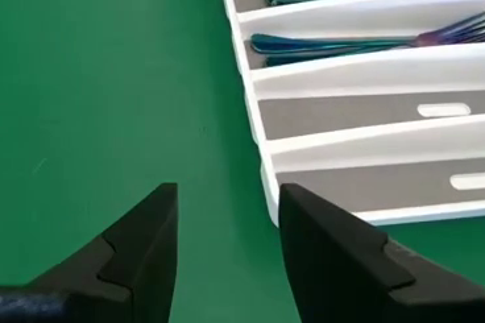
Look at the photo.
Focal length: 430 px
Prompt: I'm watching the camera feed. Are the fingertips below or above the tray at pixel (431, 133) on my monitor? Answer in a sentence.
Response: In the image, the fingertips are below the tray at pixel (431, 133).

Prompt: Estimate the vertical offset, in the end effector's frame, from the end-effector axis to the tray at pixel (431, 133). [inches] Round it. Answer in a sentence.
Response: The up/down offset of the tray at pixel (431, 133) from the tool axis, in the gripper frame, is 2 in down.

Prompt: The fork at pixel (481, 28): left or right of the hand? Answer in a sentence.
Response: Relative to the gripper, the fork at pixel (481, 28) is on the right.

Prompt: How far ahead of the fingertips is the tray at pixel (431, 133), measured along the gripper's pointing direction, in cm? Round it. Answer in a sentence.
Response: Ignoring sideways offset, the tray at pixel (431, 133) is ahead of the fingertips along the approach axis by 17 cm.

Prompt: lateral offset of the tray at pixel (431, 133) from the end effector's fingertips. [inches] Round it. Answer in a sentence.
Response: In the left-right direction, the tray at pixel (431, 133) is displaced from the claw by 6 in to the right.

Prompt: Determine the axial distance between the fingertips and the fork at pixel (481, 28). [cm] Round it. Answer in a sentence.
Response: Ignoring sideways offset, the fork at pixel (481, 28) is ahead of the fingertips along the approach axis by 26 cm.

